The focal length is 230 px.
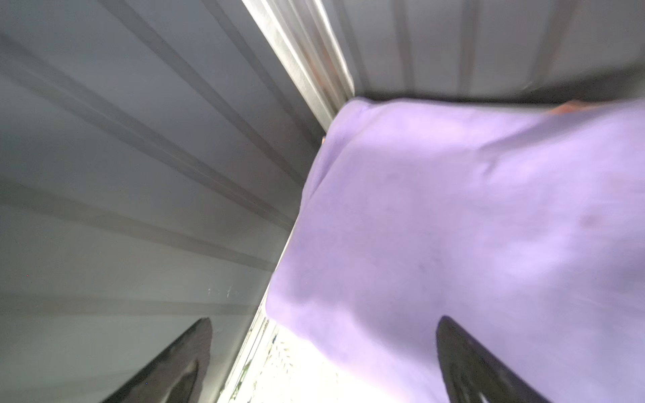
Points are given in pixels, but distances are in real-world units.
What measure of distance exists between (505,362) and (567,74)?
8.68 inches

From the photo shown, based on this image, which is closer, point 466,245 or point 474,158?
point 466,245

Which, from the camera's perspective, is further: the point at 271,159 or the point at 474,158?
the point at 271,159

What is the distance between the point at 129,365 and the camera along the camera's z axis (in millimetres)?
192

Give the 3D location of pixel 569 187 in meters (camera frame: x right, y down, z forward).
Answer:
(0.138, -0.008, 0.127)

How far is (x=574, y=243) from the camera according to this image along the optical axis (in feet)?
0.387

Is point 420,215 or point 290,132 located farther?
point 290,132

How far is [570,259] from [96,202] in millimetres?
285

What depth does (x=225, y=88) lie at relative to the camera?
20.7 cm

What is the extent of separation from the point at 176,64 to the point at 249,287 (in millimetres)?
230

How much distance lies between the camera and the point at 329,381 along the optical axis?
0.196 m

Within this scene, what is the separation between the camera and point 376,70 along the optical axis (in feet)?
0.874

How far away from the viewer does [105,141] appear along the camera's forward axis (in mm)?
150

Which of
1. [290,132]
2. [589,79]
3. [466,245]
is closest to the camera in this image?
[466,245]

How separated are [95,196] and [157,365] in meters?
0.142

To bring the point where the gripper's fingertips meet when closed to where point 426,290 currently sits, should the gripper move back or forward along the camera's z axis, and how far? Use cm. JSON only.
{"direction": "forward", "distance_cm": 4.0}

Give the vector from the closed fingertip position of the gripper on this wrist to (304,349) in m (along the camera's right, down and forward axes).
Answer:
(-0.017, 0.080, 0.120)

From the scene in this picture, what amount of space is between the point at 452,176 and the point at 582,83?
14.8 centimetres

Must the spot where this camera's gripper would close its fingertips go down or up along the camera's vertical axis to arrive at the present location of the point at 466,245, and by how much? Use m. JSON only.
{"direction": "up", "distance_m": 0.026}

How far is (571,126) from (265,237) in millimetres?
284

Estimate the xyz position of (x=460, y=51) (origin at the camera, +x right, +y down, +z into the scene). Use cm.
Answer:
(12.8, -13.0, 20.9)

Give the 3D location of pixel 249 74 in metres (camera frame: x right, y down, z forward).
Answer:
(-0.073, -0.118, 0.223)

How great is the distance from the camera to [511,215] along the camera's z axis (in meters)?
0.137

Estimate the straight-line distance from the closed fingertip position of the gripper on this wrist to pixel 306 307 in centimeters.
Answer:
7.9

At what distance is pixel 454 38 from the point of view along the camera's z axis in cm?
20.1

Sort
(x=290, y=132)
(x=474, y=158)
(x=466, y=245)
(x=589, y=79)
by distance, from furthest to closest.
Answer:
(x=290, y=132)
(x=589, y=79)
(x=474, y=158)
(x=466, y=245)

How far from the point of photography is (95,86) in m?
0.141
